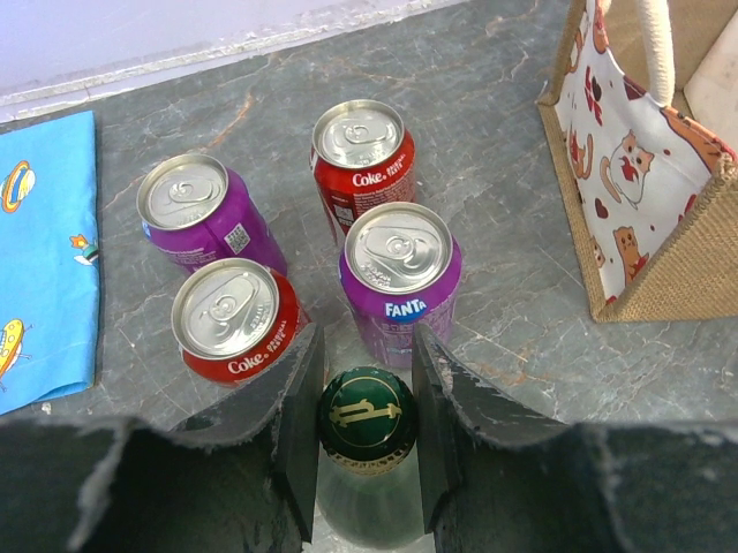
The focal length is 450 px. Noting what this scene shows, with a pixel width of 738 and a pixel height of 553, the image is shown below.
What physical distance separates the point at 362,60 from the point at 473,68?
11.3cm

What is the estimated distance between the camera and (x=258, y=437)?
0.068m

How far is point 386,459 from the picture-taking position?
114mm

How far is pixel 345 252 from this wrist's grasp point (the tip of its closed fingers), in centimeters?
8.4

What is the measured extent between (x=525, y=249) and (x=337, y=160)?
169mm

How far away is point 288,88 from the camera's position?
0.453 metres

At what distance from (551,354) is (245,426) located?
0.899 ft

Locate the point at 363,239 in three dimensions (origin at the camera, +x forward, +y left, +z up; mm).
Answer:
(231, 6, 19)

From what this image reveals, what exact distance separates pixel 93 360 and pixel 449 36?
17.53 inches

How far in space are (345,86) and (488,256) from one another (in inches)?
9.12

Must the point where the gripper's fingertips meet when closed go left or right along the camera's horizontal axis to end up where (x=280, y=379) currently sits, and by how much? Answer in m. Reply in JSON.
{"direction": "left", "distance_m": 0.018}

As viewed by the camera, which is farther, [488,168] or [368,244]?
[488,168]

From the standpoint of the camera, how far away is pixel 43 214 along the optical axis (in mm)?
388

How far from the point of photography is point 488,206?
1.201ft

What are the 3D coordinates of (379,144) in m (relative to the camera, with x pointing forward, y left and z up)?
(0.258, -0.002, 0.075)

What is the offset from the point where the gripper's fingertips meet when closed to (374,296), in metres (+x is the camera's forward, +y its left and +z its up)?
(0.072, -0.002, 0.009)

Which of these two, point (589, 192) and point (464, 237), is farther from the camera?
point (464, 237)

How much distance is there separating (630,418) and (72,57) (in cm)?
58.9

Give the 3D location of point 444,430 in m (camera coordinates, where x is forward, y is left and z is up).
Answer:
(0.087, -0.013, -0.030)

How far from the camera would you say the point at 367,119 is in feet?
0.882

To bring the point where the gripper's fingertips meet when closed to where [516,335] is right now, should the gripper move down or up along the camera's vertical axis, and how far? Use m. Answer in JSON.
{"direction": "down", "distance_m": 0.023}

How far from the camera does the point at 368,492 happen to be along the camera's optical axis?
137 mm

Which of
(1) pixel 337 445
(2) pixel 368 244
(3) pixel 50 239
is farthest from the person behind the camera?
(3) pixel 50 239

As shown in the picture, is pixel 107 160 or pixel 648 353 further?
pixel 107 160

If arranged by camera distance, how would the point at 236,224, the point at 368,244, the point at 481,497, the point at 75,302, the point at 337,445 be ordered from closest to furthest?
the point at 481,497, the point at 337,445, the point at 368,244, the point at 236,224, the point at 75,302

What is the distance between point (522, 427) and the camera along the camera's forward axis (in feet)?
0.229

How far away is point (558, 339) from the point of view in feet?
1.018
